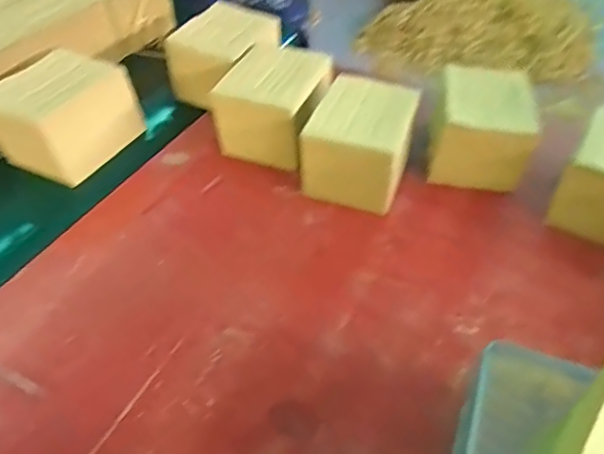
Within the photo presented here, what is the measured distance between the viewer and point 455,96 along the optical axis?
0.759 meters

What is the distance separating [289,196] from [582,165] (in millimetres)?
368

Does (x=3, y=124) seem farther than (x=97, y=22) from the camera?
No

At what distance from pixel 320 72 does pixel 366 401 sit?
472mm

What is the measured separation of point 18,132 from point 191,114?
0.848ft

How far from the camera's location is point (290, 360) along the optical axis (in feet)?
1.863

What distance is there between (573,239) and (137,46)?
80.8cm

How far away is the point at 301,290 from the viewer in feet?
2.104

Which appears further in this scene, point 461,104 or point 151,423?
point 461,104

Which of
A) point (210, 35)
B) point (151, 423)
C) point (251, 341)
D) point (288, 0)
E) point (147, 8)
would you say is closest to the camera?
point (151, 423)

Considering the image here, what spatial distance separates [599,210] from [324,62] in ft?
1.394

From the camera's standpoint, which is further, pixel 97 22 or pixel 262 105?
pixel 97 22

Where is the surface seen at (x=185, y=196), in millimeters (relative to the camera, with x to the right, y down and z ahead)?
(-162, -42, 761)

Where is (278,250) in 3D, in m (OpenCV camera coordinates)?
(-0.029, 0.029, 0.691)

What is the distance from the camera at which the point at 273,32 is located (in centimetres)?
92.5

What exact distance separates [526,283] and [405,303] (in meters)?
0.151

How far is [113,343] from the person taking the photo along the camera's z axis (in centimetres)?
57.2

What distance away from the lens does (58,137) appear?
74.7cm

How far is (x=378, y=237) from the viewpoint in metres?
0.711

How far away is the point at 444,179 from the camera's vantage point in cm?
77.8

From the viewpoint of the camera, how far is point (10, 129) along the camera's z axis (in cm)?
71.8

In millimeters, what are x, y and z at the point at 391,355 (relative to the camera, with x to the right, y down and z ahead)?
(93, 134, 574)

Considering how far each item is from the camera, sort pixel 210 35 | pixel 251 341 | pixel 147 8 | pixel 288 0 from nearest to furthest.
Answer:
pixel 251 341, pixel 210 35, pixel 147 8, pixel 288 0
